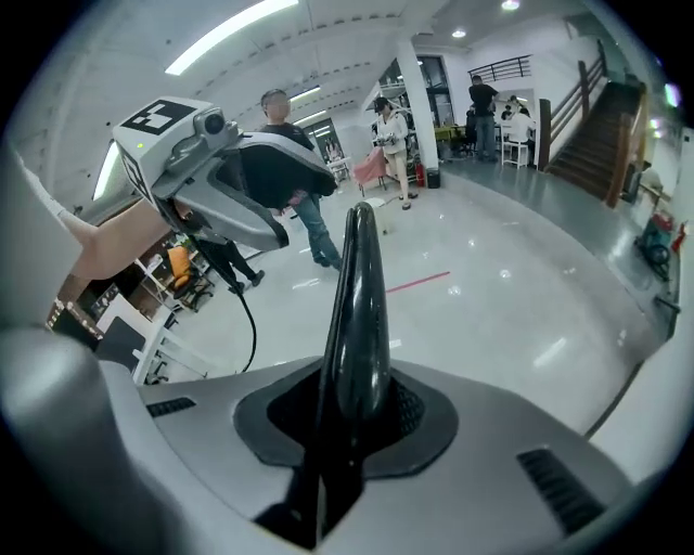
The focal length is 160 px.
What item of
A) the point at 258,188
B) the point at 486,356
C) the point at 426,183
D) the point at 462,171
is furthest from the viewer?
the point at 426,183

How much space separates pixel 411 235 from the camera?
1.727 m

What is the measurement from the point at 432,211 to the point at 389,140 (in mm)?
1151

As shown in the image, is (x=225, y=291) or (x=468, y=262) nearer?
(x=468, y=262)

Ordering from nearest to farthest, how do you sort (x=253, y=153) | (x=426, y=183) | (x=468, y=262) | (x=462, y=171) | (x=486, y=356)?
(x=253, y=153), (x=486, y=356), (x=468, y=262), (x=462, y=171), (x=426, y=183)

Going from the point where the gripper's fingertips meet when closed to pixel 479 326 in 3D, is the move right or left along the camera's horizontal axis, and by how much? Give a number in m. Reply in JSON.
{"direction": "right", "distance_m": 0.820}

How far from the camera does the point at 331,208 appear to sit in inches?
126.23

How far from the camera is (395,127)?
1.728 m

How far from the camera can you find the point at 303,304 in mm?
1486

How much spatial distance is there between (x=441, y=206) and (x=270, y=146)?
2.462 meters

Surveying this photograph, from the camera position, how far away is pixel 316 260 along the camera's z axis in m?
1.816

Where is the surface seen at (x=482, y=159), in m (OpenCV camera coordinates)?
(2.686, -2.347, 2.410)

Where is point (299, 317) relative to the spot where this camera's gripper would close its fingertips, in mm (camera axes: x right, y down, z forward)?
(-443, 326, 1275)

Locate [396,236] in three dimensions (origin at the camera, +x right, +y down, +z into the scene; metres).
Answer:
(0.513, -0.422, 1.796)

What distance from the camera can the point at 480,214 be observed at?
1.638m

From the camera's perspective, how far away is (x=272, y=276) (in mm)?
2012

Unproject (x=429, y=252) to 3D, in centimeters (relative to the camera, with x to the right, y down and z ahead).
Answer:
(74.7, -20.9, 145.9)

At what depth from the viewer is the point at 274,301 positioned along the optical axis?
1.639m

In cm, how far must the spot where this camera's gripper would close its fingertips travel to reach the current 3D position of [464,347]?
104.9

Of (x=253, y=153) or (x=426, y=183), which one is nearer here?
(x=253, y=153)

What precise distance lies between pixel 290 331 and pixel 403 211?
2.053m

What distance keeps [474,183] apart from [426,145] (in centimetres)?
119.9

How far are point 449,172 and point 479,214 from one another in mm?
1047

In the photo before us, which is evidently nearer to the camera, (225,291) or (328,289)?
(328,289)

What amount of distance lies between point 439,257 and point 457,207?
1.099m

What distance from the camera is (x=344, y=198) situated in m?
3.415

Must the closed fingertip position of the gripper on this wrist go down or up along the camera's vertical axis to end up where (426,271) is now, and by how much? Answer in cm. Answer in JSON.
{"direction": "up", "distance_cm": 7.4}
